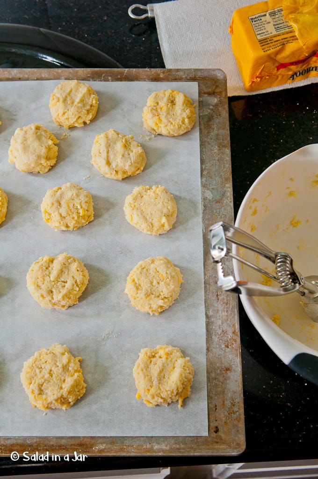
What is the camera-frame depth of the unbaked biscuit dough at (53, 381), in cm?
57.5
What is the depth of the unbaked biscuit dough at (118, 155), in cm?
63.8
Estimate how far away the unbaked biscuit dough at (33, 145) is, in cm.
63.8
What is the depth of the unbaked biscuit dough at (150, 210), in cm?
62.1
